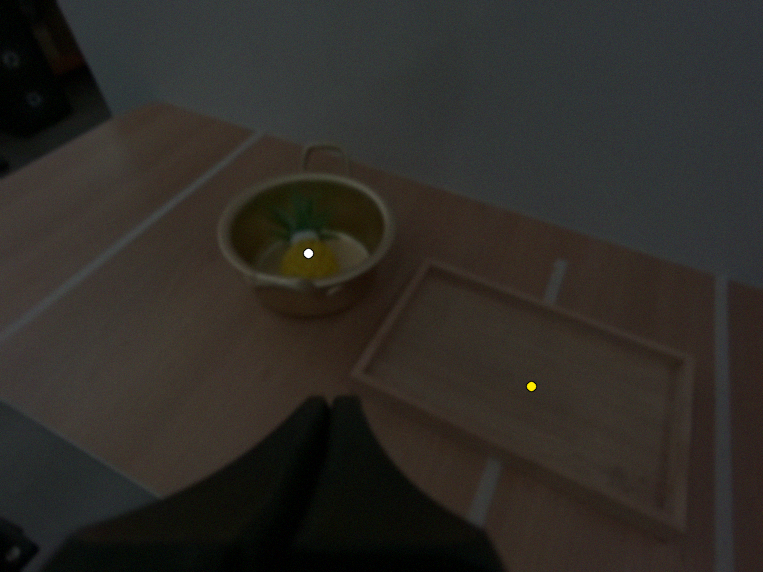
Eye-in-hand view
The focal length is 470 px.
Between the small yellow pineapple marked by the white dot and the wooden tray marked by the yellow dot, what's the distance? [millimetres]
approximately 234 mm

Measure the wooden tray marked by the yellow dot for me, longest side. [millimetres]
approximately 260 mm

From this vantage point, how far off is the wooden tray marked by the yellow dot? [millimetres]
approximately 399 mm

